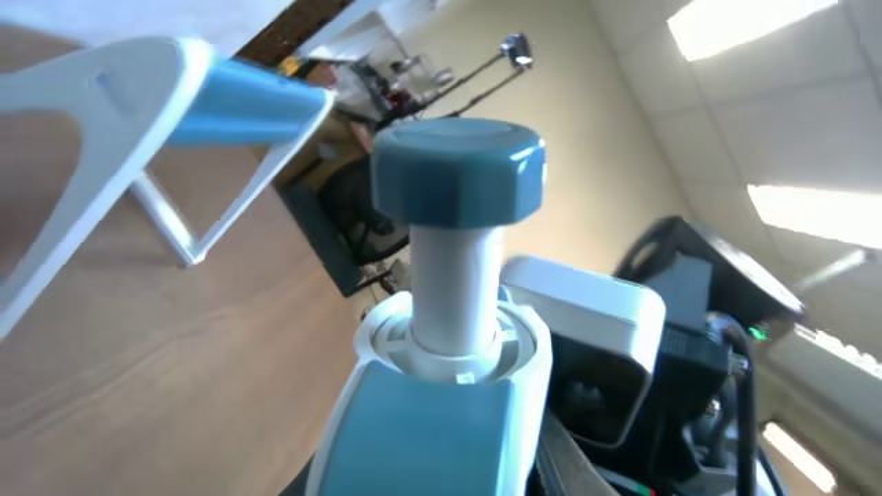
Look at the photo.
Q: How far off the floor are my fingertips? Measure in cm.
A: About 34.6 centimeters
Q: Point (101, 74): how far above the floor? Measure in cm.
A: About 21.9 centimeters
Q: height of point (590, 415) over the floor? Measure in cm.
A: About 37.5 centimeters
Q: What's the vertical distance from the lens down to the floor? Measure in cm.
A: About 38.0 centimeters
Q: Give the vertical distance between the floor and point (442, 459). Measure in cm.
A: About 35.7 centimeters
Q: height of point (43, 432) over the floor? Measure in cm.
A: About 0.0 centimeters
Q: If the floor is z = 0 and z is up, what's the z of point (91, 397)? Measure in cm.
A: About 0.0 centimeters
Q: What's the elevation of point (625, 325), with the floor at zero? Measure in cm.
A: About 39.3 centimeters
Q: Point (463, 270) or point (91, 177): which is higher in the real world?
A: Point (463, 270)
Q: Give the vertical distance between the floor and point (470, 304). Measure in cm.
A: About 36.8 centimeters
